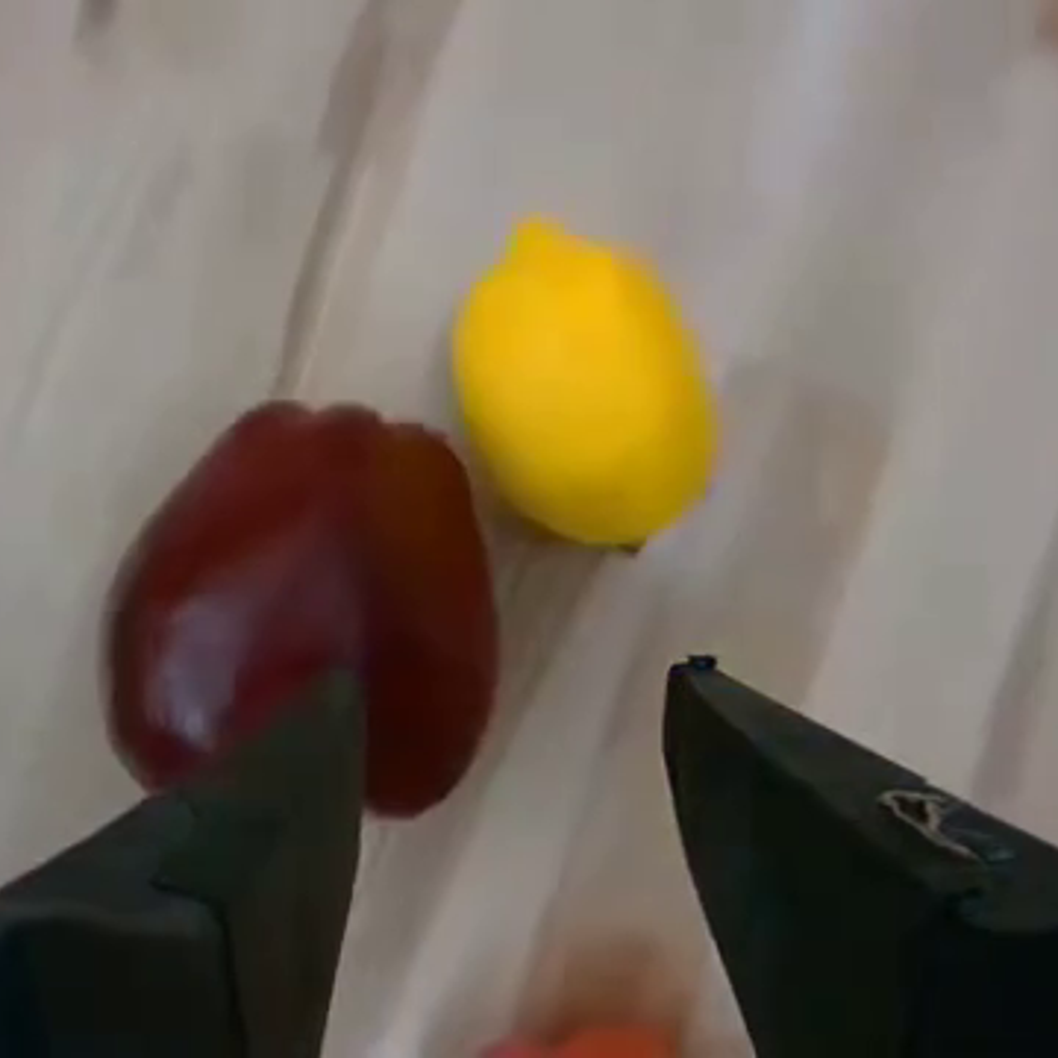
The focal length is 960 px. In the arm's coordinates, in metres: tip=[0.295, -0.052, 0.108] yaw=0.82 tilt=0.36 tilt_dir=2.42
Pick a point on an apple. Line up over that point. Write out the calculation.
Apple: at (307, 603)
Going straight down, the gripper lands at: (490, 640)
Error right in the picture ≈ -0.033 m
Error up in the picture ≈ 0.009 m
Picture right, in the arm's axes = (cos(yaw), sin(yaw)) = (cos(0.82), sin(0.82)) = (0.682, 0.731)
Picture up, in the arm's axes = (-sin(yaw), cos(yaw)) = (-0.731, 0.682)
Move = error right × picture right + error up × picture up = -0.033 × (0.682, 0.731) + 0.009 × (-0.731, 0.682) = (-0.029, -0.018) m
Goal = tip + move = (0.295, -0.052) + (-0.029, -0.018) = (0.266, -0.070) m
Distance to move = √((-0.029)² + (-0.018)²) = 0.034 m
Lined up to begin with (within 0.02 m)? 0.034 ≥ 0.02, so no
